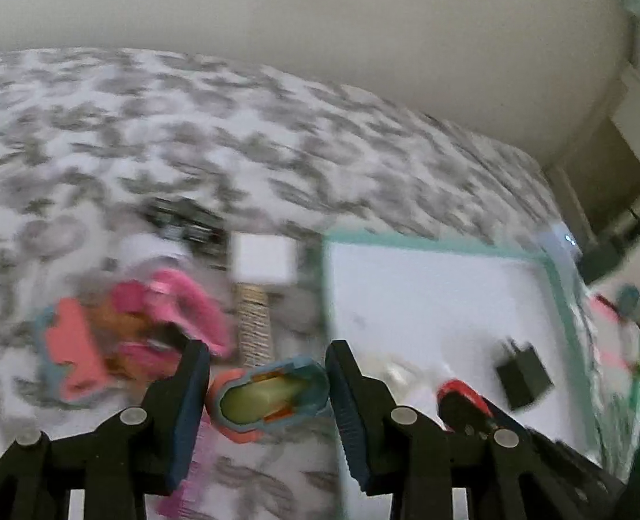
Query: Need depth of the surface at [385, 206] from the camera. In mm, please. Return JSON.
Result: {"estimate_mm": 353}
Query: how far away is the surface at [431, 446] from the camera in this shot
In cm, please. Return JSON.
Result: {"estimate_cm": 6.9}
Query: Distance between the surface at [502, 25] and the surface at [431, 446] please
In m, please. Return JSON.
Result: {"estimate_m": 0.571}
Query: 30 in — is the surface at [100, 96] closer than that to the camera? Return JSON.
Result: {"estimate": true}
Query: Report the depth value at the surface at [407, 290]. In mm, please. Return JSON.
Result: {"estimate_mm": 304}
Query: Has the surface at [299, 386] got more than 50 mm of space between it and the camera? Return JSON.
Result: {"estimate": true}
